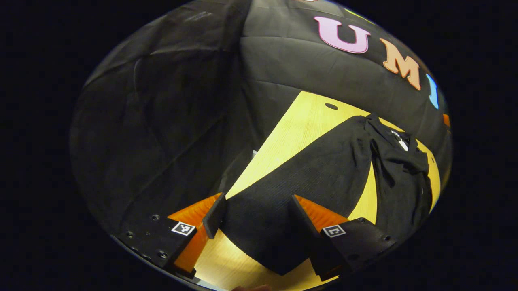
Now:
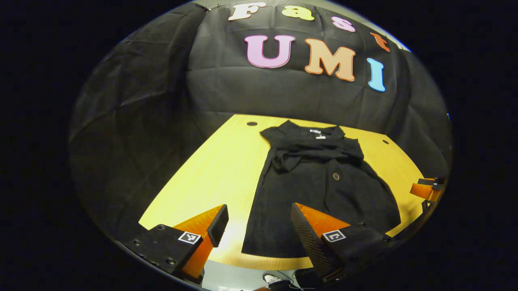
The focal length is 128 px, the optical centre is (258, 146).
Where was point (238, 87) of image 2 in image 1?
[309, 62]
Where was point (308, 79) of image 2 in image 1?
[385, 75]
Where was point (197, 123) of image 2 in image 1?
[248, 95]
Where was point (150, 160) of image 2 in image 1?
[184, 133]
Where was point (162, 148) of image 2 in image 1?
[203, 119]
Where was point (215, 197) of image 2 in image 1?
hidden
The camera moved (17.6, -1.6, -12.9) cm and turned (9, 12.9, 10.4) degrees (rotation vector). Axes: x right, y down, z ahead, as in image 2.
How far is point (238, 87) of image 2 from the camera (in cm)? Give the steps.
In image 1: (309, 62)
Lens distortion: too large to triangulate
Depth: about 70.0 cm
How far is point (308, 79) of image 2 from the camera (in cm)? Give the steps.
In image 1: (385, 75)
Lens distortion: too large to triangulate
Depth: about 61.2 cm
